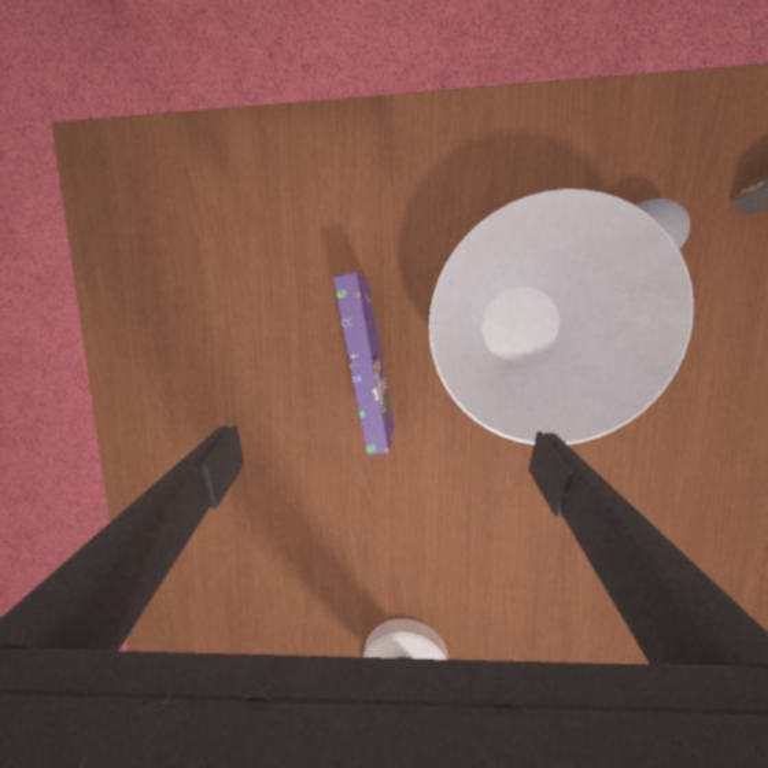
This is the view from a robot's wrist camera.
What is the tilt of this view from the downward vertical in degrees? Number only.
11
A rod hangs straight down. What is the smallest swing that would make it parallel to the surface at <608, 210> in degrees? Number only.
28
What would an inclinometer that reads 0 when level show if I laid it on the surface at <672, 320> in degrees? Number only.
62
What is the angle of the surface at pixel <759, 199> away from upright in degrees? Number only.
0
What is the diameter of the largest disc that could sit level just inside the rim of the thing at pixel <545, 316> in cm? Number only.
16.3
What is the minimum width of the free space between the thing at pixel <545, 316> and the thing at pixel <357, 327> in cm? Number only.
5.0
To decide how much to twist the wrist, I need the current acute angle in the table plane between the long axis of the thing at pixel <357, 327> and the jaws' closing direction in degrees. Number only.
79
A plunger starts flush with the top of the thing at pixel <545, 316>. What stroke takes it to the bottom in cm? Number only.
8.3
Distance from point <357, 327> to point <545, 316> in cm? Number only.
17.0
